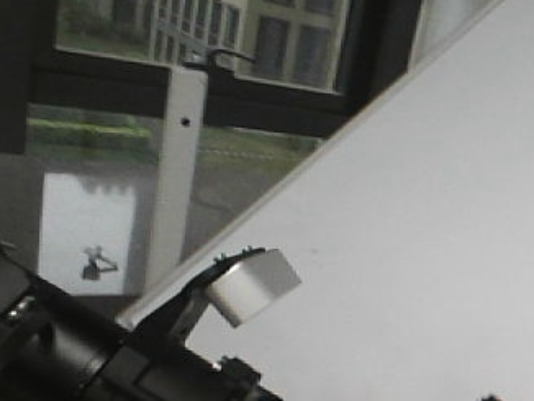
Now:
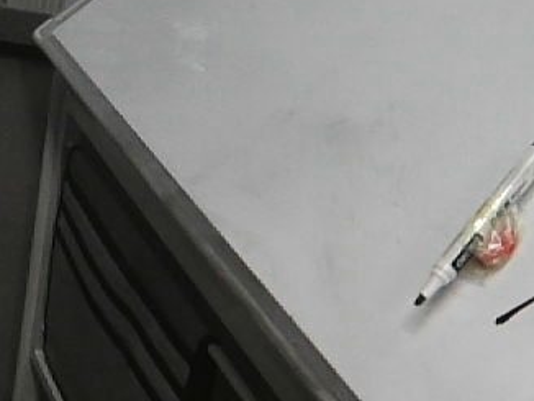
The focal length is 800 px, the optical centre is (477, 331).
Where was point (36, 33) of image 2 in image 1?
[119, 319]
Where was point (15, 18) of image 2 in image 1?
[100, 304]
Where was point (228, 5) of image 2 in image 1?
[283, 302]
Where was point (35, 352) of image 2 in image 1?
out of view
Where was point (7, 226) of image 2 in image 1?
out of view
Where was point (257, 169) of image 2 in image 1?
out of view
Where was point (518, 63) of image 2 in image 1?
out of view
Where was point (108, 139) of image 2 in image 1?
out of view
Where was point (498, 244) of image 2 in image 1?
out of view
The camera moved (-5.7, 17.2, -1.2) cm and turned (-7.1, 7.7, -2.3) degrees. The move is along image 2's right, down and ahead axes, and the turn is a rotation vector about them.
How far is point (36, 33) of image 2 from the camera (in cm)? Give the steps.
In image 1: (119, 319)
Lens distortion: too large to triangulate
Depth by eye ≈ 85.6 cm
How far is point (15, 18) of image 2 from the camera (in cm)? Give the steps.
In image 1: (100, 304)
Lens distortion: too large to triangulate
Depth by eye ≈ 86.7 cm
